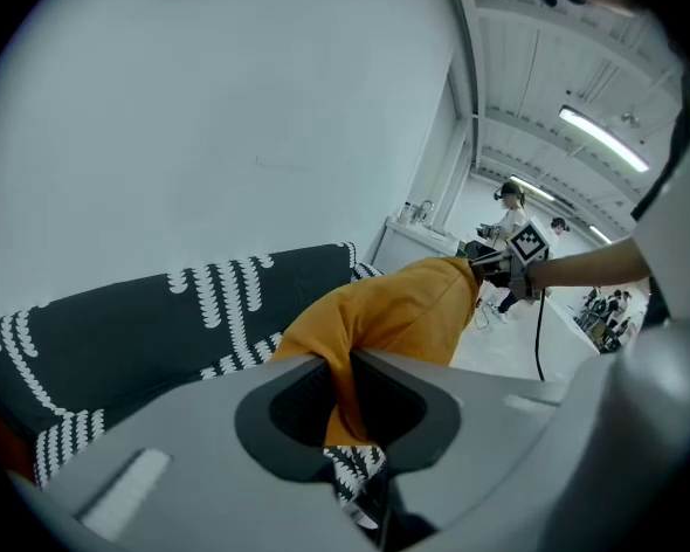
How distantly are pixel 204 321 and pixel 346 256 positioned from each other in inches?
25.63

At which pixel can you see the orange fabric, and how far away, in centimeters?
[340, 371], 9.8 centimeters

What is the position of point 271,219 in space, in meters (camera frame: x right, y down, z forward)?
(-0.236, -0.181, 0.526)

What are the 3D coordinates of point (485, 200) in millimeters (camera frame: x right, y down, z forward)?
(3396, -1787, 3338)

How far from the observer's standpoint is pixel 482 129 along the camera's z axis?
192.1 cm

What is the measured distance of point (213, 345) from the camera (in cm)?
43.5

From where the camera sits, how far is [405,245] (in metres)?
1.172

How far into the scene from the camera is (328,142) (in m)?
0.516

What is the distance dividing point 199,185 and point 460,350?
2.087 metres

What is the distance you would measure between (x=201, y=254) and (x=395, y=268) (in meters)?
1.140

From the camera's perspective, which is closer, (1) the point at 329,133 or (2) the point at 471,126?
(1) the point at 329,133

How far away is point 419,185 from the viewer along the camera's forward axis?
180.0 cm

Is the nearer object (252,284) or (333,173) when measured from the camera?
(252,284)

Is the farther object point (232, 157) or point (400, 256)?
point (400, 256)

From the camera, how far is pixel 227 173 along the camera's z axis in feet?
1.159

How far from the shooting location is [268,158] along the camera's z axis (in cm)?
41.0

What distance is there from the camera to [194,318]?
37.3cm

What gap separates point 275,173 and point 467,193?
15.546ft
